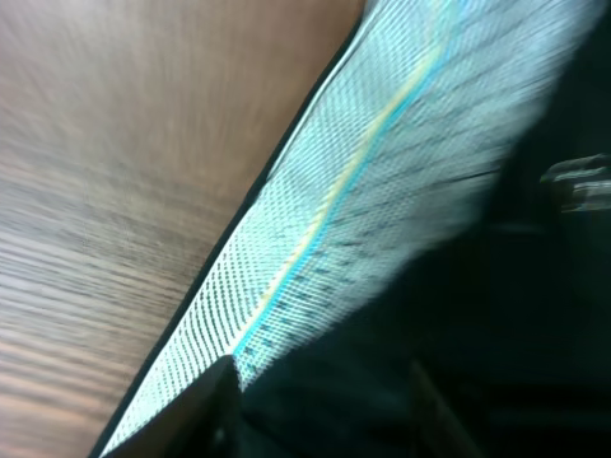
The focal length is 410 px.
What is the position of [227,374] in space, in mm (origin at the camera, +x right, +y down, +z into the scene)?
(-16, 30, 85)

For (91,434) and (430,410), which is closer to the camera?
(430,410)

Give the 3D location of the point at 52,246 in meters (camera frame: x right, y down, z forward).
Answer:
(-0.072, 0.005, 0.122)

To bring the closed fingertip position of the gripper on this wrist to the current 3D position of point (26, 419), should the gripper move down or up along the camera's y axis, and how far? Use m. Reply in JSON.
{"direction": "down", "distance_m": 0.028}

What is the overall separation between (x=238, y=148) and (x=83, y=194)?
0.045 metres

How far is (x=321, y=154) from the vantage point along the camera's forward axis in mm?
116

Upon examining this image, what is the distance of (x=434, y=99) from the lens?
0.376ft

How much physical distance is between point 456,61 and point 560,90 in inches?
1.36

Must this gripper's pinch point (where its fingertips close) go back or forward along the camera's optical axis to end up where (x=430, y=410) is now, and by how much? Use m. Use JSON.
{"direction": "back", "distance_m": 0.021}

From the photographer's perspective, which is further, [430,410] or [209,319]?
[209,319]

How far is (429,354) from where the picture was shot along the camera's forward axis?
137 mm

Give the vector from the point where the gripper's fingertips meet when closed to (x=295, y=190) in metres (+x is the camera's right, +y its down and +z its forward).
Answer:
(-0.007, -0.045, 0.024)

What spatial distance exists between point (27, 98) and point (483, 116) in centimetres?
12.4

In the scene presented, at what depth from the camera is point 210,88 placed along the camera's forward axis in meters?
0.112

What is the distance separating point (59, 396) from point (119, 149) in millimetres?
84

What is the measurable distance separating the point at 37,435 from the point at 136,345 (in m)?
0.048

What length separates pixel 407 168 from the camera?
12.0cm

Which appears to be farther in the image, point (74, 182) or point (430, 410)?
point (74, 182)

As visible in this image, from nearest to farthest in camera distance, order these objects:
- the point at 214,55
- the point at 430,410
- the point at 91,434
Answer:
the point at 430,410, the point at 214,55, the point at 91,434

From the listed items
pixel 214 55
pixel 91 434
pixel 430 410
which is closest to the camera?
pixel 430 410

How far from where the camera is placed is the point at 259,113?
0.115 meters

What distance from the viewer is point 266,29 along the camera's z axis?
4.28 inches

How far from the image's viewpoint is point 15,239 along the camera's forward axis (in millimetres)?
121

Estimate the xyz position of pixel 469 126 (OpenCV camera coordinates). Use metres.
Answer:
(0.048, -0.030, 0.118)

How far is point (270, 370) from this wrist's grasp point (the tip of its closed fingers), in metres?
0.043

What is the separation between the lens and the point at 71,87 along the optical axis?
4.33 inches

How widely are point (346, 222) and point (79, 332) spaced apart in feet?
0.292
